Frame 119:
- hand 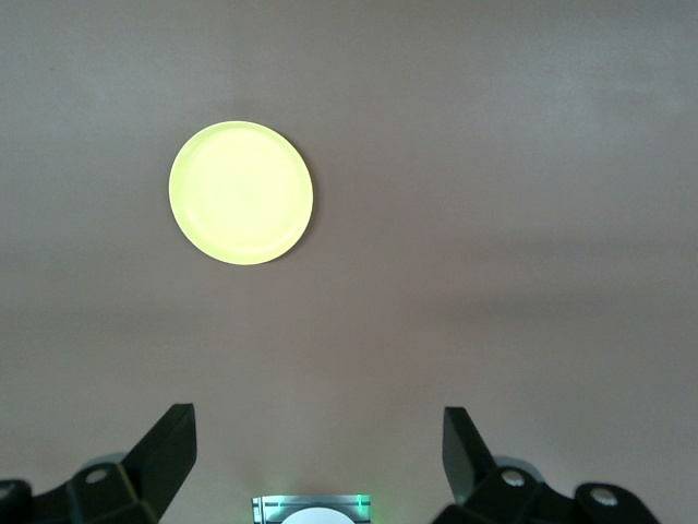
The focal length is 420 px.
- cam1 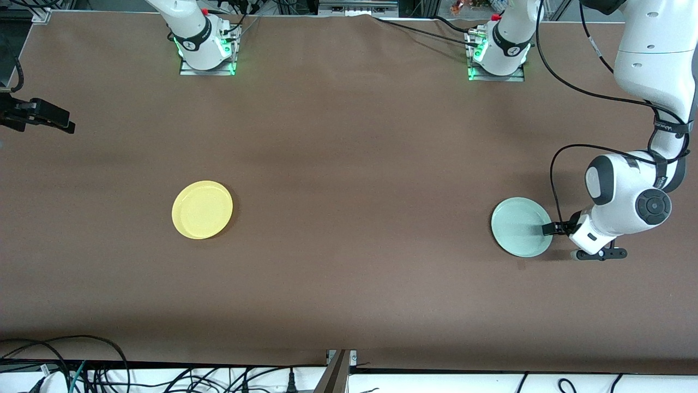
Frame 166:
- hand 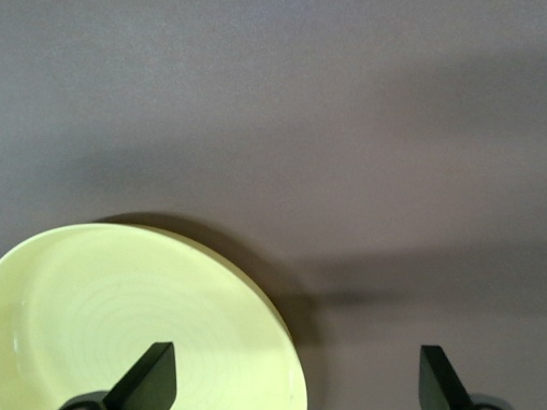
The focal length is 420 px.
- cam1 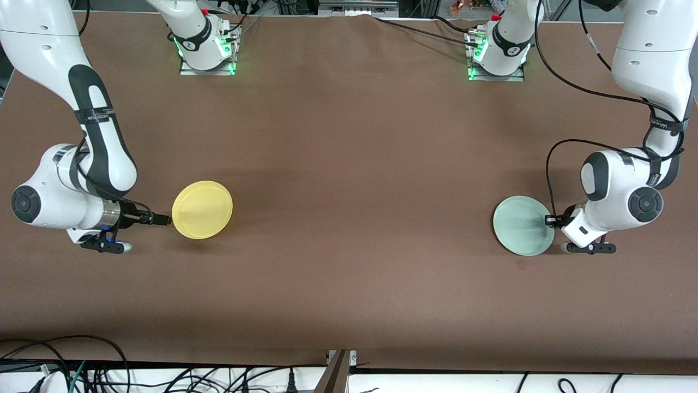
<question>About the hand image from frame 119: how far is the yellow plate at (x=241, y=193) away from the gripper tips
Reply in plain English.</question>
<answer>Looks like 444 mm.</answer>
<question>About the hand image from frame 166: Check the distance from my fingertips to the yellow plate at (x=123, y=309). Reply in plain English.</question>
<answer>Approximately 115 mm.</answer>
